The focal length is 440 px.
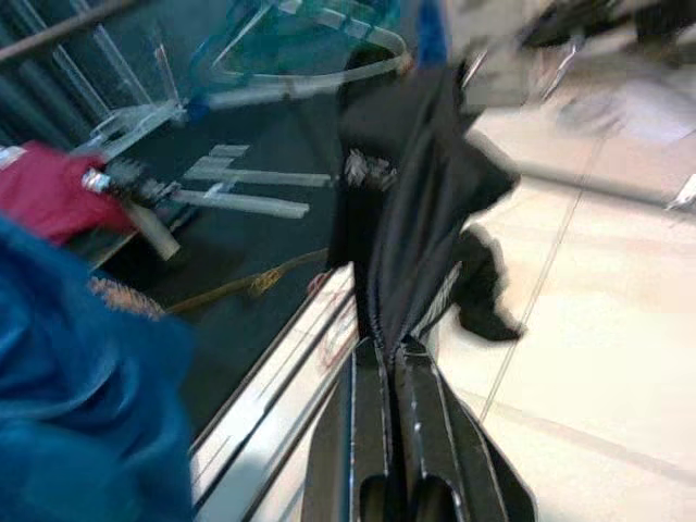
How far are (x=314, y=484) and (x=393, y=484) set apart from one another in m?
0.013

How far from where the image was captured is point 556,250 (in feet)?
3.783

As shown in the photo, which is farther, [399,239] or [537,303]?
[537,303]

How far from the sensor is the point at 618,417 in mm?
820

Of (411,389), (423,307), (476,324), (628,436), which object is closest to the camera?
(411,389)

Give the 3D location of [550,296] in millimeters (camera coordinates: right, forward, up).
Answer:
(475, 1056, -86)

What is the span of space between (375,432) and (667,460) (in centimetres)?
91.1

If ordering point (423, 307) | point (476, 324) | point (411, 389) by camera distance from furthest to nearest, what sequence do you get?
point (476, 324), point (423, 307), point (411, 389)

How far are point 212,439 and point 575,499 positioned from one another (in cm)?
80.5

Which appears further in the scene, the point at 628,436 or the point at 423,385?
the point at 628,436

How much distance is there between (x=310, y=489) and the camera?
7.0 centimetres

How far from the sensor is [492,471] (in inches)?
2.61

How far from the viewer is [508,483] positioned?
78mm

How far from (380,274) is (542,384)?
3.009 feet

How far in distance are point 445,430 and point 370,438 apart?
13 millimetres

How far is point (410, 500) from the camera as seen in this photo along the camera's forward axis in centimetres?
6.6

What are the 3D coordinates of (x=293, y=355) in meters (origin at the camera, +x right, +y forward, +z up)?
(-0.160, 1.204, -0.257)

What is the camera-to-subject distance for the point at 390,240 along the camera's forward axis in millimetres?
126

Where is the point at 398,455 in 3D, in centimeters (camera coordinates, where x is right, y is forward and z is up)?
(0.8, 7.5, -3.3)

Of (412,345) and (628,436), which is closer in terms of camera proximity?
(412,345)

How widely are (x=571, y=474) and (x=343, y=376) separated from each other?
86.4 cm

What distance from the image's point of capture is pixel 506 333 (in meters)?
1.016

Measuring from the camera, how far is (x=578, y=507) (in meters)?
0.743
